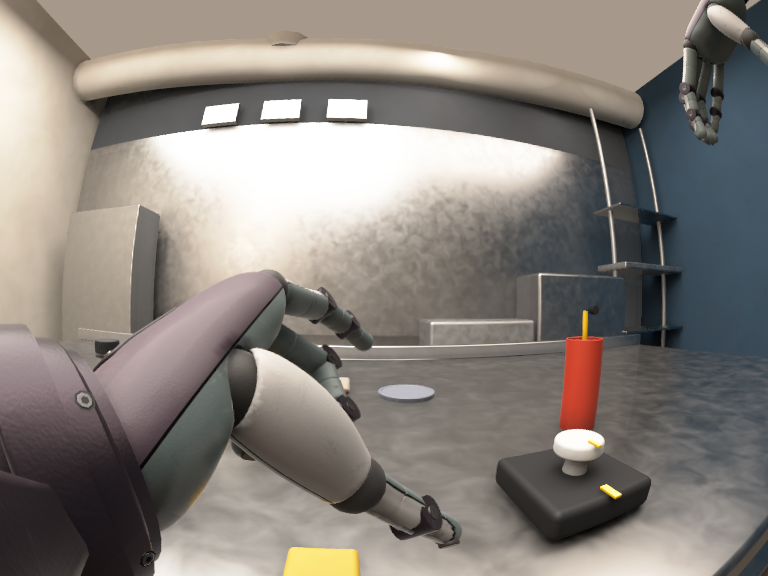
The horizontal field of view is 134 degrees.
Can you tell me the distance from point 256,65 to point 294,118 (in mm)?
497

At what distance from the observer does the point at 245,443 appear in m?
0.074

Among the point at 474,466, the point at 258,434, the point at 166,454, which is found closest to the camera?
the point at 166,454

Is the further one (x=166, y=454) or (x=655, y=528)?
(x=655, y=528)

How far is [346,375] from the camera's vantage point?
85.6 cm

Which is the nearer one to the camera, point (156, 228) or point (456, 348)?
point (456, 348)

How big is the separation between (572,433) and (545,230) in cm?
199.9

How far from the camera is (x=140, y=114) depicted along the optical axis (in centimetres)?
173.1

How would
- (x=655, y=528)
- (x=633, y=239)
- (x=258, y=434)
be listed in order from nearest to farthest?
(x=258, y=434) → (x=655, y=528) → (x=633, y=239)

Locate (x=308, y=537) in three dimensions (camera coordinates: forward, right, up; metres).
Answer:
(0.206, -0.060, -0.200)

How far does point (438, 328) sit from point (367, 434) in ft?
3.668

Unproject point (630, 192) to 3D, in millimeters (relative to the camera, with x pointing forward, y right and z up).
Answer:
(2088, 2023, 784)

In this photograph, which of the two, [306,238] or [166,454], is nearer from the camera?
[166,454]

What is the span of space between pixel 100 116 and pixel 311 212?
2.158m

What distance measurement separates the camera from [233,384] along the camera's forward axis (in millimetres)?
72

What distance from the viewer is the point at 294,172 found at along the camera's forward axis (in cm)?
182.7

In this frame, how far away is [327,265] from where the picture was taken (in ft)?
5.969

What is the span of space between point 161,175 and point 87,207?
0.720 metres

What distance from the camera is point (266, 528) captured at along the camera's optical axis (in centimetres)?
21.0

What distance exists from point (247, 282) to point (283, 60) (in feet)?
7.360

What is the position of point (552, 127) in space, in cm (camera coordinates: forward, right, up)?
(203.4, 126.1, 120.1)

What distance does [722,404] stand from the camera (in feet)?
1.144

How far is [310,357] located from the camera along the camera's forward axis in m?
0.161
